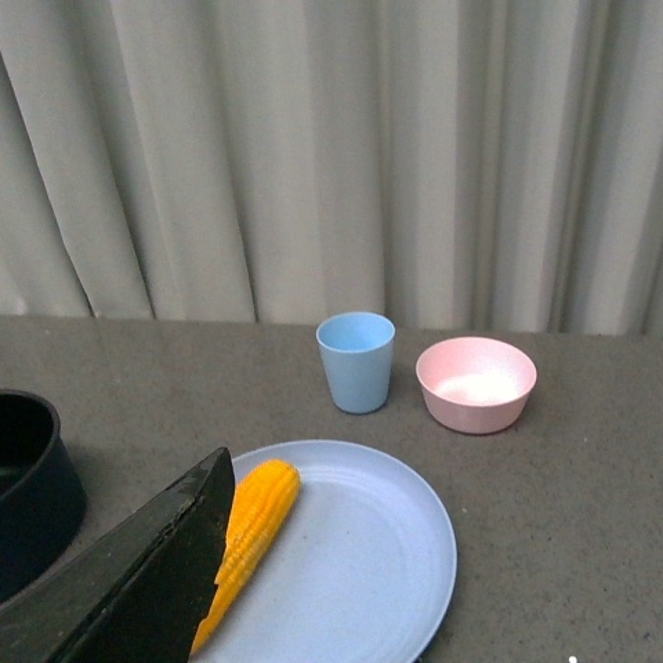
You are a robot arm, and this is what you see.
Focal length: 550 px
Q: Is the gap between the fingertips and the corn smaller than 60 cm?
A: yep
